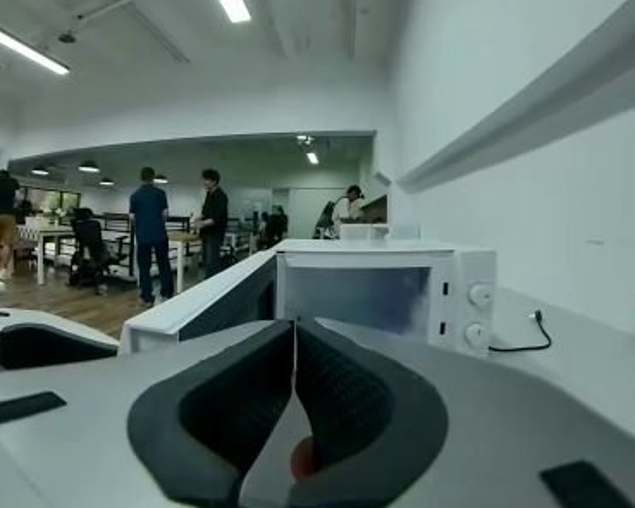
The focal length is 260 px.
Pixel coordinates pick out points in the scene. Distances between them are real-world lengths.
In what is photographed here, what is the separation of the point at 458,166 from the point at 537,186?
76.6cm

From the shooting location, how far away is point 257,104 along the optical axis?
282.9 cm

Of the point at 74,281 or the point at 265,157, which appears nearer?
the point at 74,281

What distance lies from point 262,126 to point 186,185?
9.103ft

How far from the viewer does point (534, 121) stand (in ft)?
2.514

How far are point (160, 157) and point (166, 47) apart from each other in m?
2.687

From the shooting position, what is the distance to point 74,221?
7.762 ft

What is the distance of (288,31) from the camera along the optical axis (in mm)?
2197

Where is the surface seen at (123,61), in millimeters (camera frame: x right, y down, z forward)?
(-3097, -2867, 2708)

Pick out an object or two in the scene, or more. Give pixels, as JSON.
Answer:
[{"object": "microwave", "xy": [388, 288]}]

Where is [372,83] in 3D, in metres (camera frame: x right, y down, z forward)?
(0.705, -2.011, 2.665)

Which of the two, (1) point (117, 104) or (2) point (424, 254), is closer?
(2) point (424, 254)

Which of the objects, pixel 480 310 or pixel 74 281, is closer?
pixel 480 310

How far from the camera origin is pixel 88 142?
10.164ft

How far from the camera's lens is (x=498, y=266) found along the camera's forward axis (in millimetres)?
1178

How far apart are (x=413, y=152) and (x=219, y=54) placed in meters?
2.936

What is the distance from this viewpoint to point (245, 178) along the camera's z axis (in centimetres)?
500.9

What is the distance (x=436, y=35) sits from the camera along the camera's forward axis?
1136mm
